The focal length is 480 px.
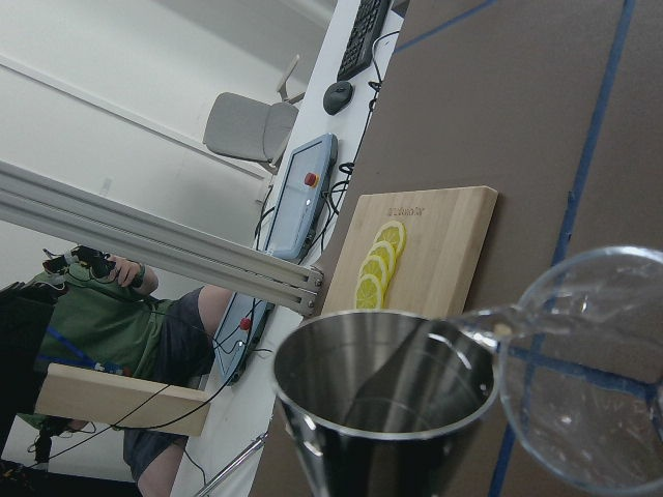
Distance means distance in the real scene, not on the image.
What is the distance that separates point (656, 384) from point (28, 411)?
4.003 ft

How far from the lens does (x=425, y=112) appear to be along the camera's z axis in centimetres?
61.6

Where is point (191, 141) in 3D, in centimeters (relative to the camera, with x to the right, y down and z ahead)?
(-73.4, -57.3, 251.1)

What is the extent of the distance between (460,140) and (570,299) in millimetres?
409

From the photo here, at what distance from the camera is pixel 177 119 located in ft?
8.153

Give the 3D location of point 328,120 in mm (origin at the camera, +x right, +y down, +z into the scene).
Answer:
(-8, -324, 1193)

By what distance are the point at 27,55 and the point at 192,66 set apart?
740 millimetres

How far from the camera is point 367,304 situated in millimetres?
548

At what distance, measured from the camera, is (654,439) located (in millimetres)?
281

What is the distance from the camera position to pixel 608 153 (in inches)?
14.53

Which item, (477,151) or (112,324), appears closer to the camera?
(477,151)

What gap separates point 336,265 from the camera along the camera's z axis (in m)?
0.669

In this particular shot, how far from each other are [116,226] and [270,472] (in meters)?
0.385

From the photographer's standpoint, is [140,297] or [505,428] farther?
[140,297]

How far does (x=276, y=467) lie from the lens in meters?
0.652

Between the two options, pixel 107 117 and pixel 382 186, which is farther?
pixel 107 117

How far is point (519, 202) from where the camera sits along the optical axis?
431 millimetres

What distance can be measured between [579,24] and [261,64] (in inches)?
97.85

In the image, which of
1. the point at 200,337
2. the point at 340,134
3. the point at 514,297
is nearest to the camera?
the point at 514,297

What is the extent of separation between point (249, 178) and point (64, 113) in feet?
3.055

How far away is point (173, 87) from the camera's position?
2471mm

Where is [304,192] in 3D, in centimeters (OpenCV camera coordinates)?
(-6.4, -13.4, 109.2)

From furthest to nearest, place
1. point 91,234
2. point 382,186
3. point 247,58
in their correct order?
point 247,58, point 382,186, point 91,234
